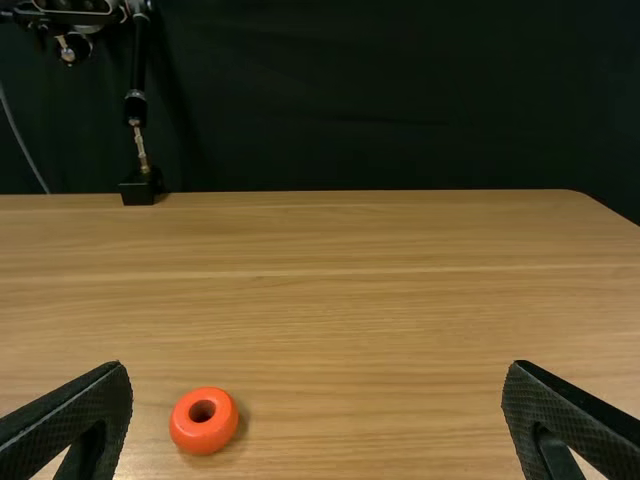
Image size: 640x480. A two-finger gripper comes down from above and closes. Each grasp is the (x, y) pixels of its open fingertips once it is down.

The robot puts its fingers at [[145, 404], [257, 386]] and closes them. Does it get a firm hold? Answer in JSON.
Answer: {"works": false, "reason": "slips"}

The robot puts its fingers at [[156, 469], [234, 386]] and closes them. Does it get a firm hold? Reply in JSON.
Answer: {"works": true}

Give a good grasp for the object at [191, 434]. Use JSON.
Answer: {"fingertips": [[154, 445], [253, 411]]}

